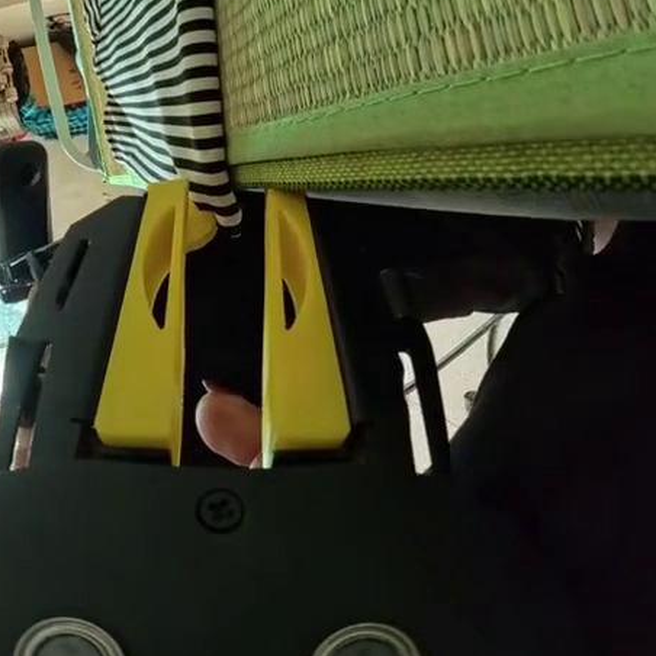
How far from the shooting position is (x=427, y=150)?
9.6 centimetres

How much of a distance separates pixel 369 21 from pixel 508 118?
4.6cm

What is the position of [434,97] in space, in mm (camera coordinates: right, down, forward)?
(27, -50, 83)

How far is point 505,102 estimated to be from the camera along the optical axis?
71 mm

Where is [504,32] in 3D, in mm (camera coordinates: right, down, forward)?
(38, -52, 62)

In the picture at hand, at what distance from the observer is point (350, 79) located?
0.330ft

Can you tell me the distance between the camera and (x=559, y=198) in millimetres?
84

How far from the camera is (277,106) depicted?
134 millimetres

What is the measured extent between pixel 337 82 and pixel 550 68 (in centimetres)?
6.5

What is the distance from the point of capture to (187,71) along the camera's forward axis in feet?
0.518

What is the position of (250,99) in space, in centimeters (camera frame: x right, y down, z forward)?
(-3.0, -9.5, 14.9)

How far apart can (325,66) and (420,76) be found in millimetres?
38

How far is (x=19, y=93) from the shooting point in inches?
64.78

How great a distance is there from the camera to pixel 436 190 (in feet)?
0.345

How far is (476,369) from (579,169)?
102.1 cm

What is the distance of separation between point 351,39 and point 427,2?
0.094ft

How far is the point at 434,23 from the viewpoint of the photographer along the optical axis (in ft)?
0.239

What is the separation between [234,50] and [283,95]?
46 mm
